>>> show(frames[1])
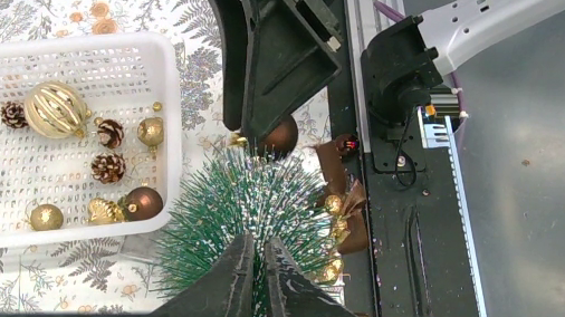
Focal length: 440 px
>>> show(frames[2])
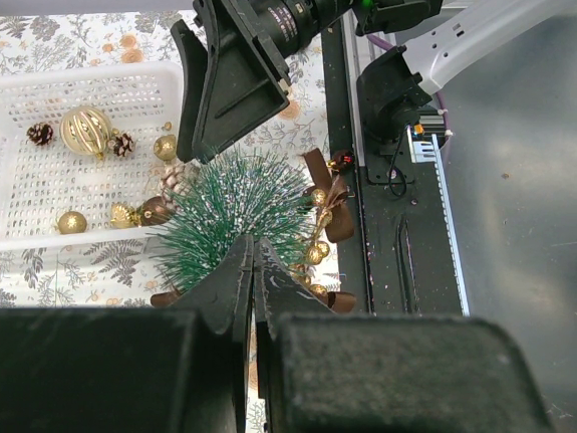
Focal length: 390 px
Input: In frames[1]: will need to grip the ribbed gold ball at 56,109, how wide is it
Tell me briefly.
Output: The width of the ribbed gold ball at 56,109 is 0.081 meters.
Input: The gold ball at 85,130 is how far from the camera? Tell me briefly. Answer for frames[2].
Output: The camera sees the gold ball at 85,130 at a depth of 0.571 meters.
